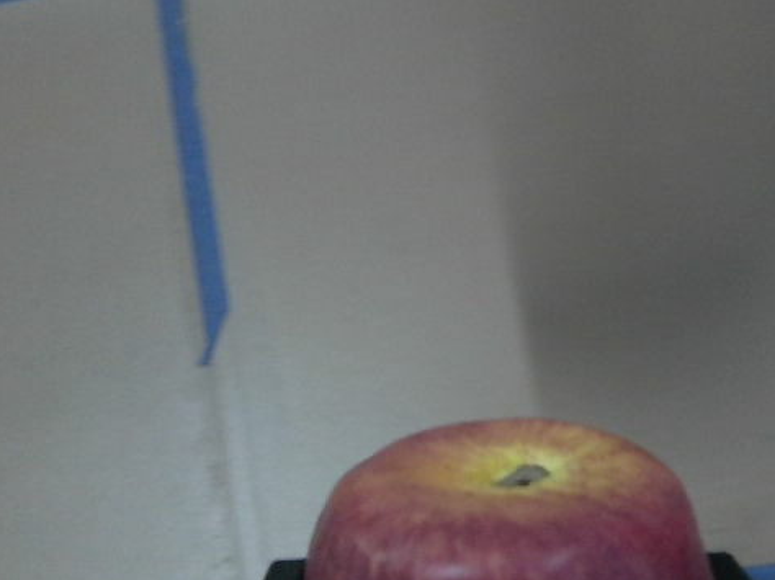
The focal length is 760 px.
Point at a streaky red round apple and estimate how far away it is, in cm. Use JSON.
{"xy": [506, 561], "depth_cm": 12.2}
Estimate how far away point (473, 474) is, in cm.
14.8
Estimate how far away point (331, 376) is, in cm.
26.2
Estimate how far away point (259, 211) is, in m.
0.258
